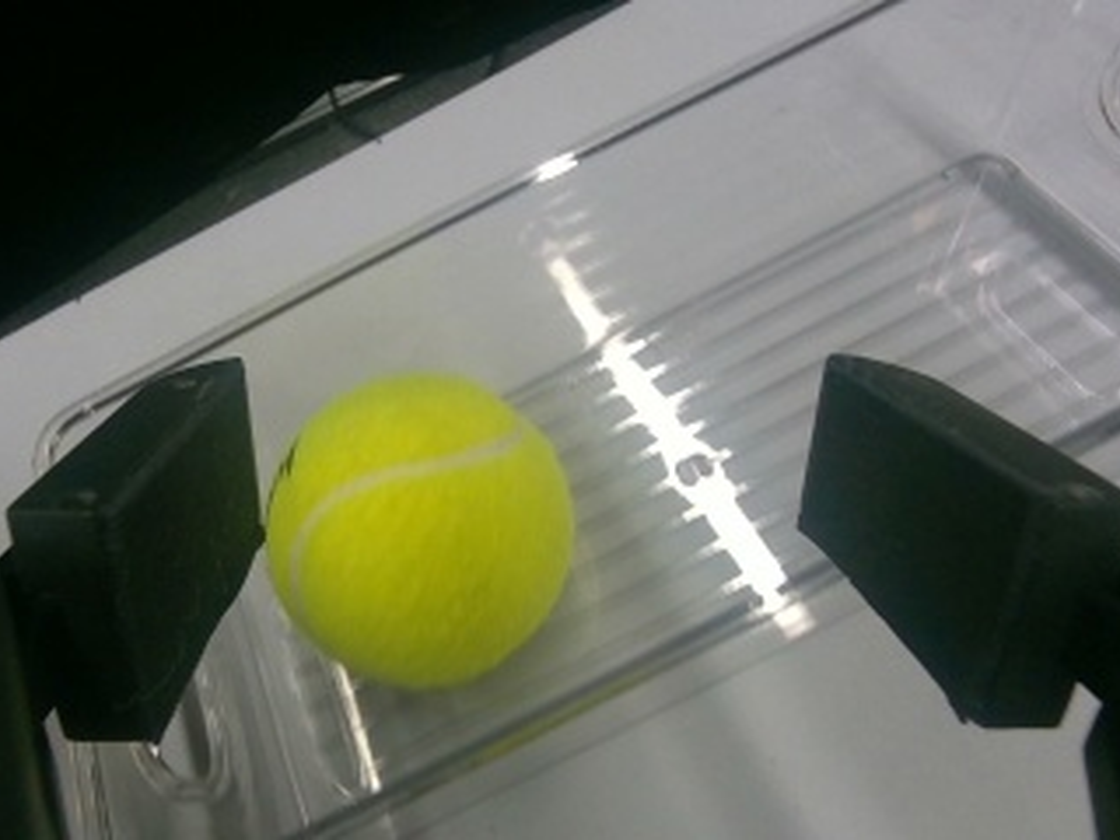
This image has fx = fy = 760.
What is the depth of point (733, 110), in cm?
25.7
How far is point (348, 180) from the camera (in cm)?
28.4
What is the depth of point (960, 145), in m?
0.228
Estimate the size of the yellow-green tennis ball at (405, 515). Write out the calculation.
True span ≈ 6.3 cm
Opposite edges: (310, 420), (528, 638)
Span in the image = √((528 − 310)² + (638 − 420)²) = 308 px
